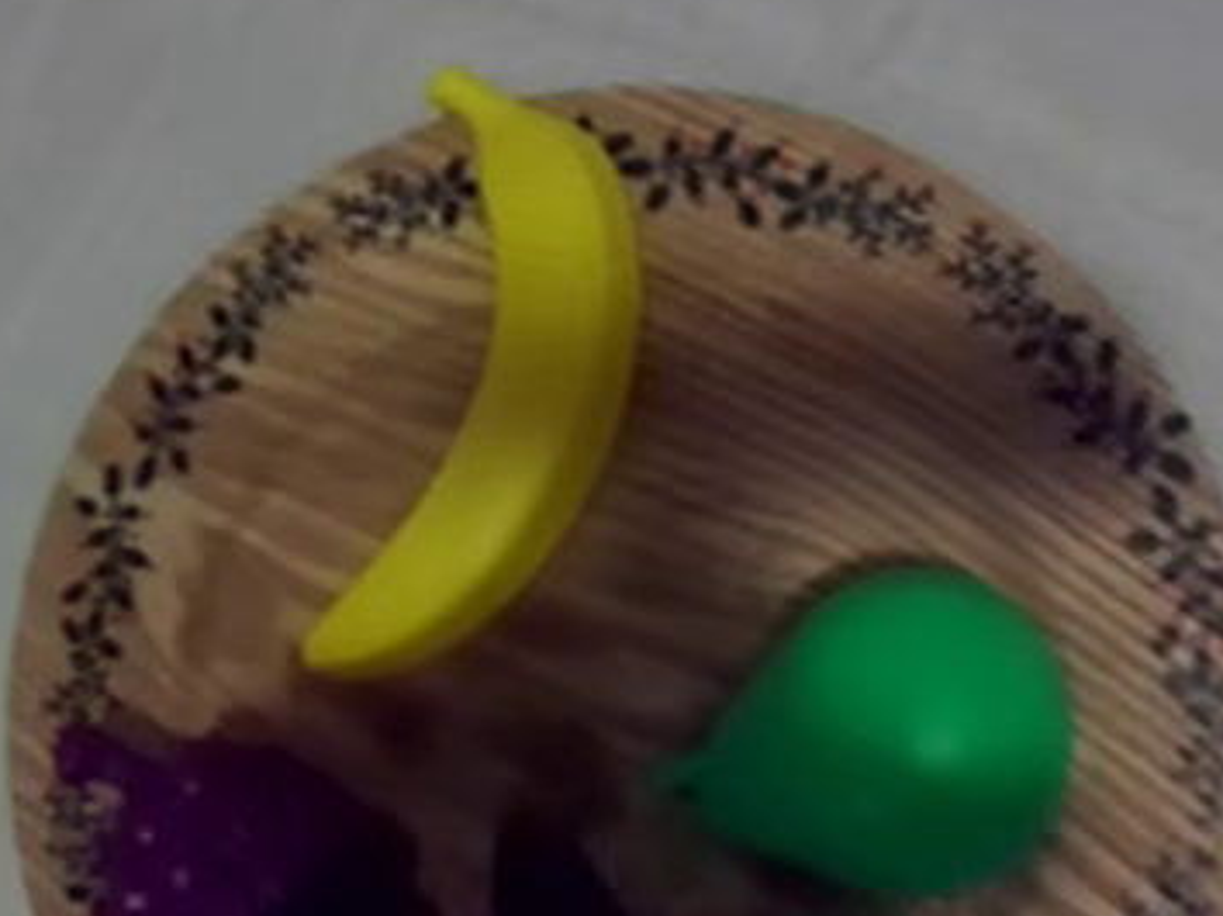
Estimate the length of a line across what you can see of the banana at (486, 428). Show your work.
True size: about 12.5 cm
Opposite edges: (436, 653), (556, 120)
Size in the image = sqrt((556 - 436)^2 + (653 - 120)^2) = 546 px
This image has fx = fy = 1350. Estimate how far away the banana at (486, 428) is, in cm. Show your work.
Depth = focal length * true size / size in the image = 1350 * 12.5 / 546 = 30.9 cm
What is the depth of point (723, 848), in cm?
30.2
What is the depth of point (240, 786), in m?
0.290
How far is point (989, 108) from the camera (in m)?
0.300
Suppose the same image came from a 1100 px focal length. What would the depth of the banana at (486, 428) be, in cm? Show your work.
Depth = focal length * true size / size in the image = 1100 * 12.5 / 546 = 25.2 cm
